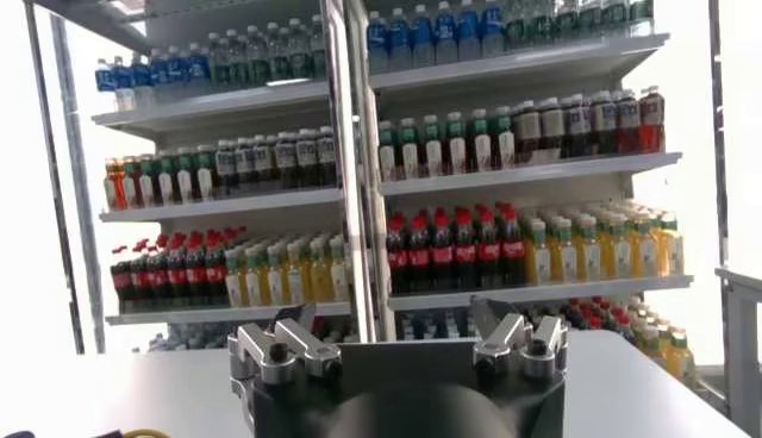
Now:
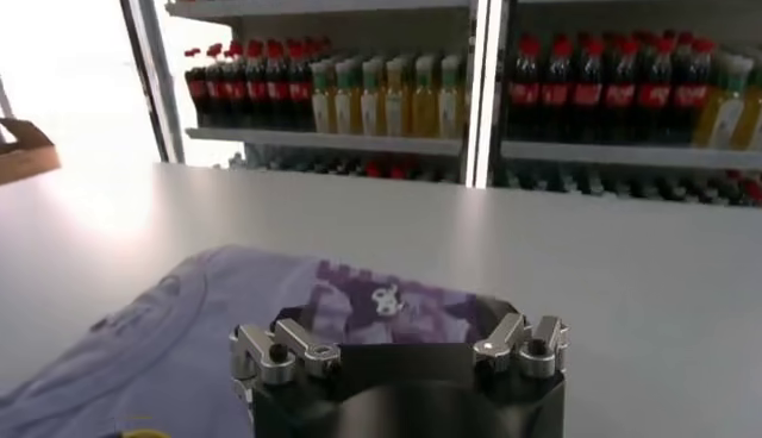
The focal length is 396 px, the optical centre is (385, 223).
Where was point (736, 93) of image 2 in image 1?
[542, 244]
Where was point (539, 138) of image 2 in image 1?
[416, 292]
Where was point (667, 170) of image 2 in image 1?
[528, 304]
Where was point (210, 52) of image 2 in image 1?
[135, 248]
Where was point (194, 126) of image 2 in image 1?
[116, 314]
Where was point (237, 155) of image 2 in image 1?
[159, 336]
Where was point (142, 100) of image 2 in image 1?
[64, 294]
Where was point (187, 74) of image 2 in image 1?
[112, 268]
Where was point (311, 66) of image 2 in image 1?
[225, 252]
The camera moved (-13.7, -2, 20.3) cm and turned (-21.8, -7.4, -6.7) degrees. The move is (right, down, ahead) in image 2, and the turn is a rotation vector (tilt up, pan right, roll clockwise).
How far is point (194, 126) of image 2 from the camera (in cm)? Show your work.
In image 1: (116, 314)
Lens distortion: small
With the camera's turn undone = (116, 314) rotated by (21.8, 7.4, 6.7) degrees = (186, 133)
Shift in x = 186 - 194 = -8 px, too small to triangulate
Depth by eye ≈ 129.6 cm
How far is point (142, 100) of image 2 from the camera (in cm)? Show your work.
In image 1: (64, 294)
Lens distortion: small
With the camera's turn undone = (64, 294) rotated by (21.8, 7.4, 6.7) degrees = (139, 109)
Shift in y = 109 - 100 = 9 px, too small to triangulate
Depth by eye ≈ 207.2 cm
